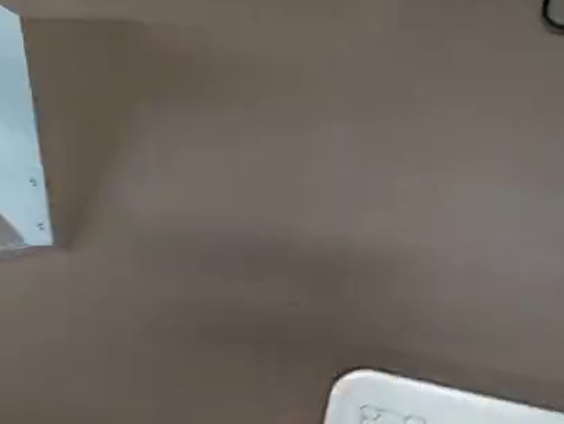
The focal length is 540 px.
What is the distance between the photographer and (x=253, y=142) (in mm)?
510

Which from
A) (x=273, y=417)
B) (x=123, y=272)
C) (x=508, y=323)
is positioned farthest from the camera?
(x=123, y=272)

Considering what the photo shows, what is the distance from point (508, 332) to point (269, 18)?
1.170ft

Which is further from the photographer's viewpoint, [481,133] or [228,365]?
[228,365]

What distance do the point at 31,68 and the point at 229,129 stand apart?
0.728 ft

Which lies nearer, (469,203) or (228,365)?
(469,203)

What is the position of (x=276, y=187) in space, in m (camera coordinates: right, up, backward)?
(-0.004, 0.022, -0.502)

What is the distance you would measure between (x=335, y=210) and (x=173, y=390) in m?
0.23

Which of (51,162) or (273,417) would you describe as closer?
(273,417)

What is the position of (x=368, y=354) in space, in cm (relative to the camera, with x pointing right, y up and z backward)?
(7.9, -12.9, -47.3)

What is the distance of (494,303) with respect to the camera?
0.45 meters

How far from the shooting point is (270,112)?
507mm

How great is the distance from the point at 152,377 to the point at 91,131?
25.1 centimetres

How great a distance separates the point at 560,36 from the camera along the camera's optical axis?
17.80 inches

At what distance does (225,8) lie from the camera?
0.52 m

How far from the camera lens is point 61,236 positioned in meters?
0.55

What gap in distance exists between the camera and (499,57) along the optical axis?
46.3 centimetres

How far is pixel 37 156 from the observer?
559 millimetres

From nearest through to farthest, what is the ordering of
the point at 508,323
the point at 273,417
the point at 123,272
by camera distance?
the point at 508,323 < the point at 273,417 < the point at 123,272

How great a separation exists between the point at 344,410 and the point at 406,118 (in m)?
0.27

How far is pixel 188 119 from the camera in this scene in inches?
20.70

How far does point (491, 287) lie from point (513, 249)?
38 mm

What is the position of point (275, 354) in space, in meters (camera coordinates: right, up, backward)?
(-0.006, -0.133, -0.493)
